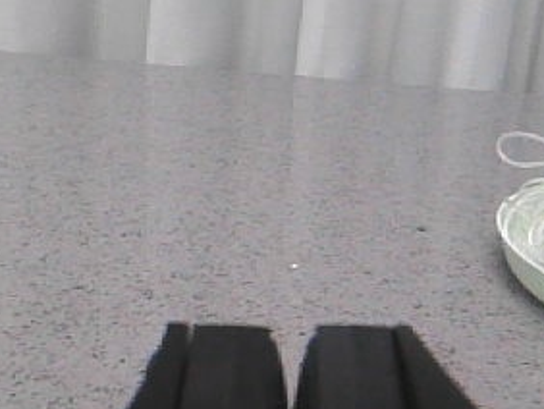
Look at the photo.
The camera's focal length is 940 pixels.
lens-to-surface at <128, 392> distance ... 319 mm
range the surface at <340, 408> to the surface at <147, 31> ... 724 mm
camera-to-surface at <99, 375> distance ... 327 mm
